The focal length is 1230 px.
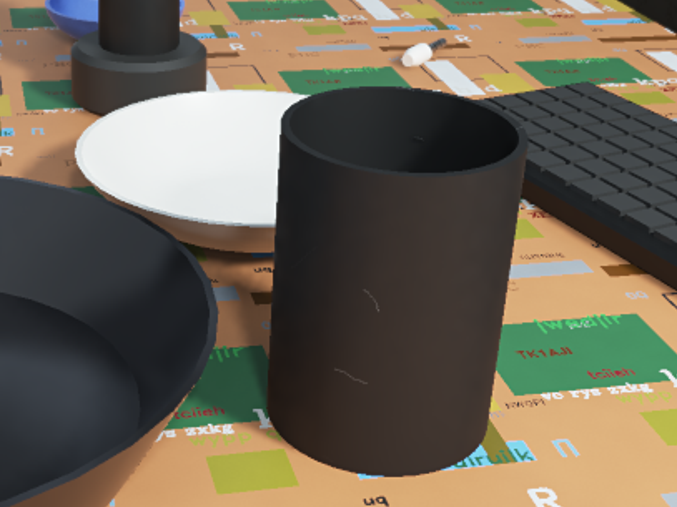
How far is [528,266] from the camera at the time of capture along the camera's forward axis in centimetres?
56.9

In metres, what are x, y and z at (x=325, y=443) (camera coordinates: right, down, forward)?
(-0.005, 0.064, 0.422)

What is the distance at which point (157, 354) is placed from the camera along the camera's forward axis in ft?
1.473

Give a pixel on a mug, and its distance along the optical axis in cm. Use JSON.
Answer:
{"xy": [391, 275], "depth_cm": 38.7}

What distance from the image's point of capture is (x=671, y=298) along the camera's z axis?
552mm

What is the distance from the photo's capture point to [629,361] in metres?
0.502

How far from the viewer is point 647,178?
0.627m

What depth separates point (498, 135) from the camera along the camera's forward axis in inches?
16.80

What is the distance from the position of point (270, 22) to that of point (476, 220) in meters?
0.534

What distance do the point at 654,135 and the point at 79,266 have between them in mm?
339

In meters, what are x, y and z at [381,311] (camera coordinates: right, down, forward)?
(0.013, 0.018, 0.394)

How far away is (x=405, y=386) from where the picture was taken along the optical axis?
16.00 inches

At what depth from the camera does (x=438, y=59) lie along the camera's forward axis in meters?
0.834
